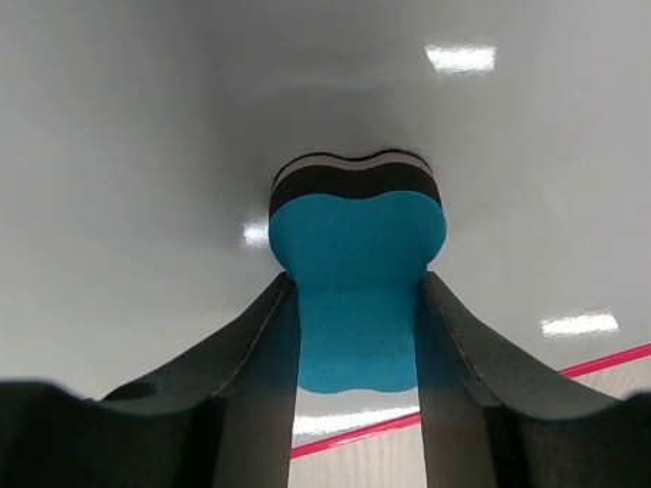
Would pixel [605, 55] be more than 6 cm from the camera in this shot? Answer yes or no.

Yes.

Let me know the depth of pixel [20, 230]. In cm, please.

The depth is 15.4 cm.

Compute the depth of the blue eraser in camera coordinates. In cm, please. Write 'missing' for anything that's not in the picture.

It's roughly 13.9 cm from the lens.

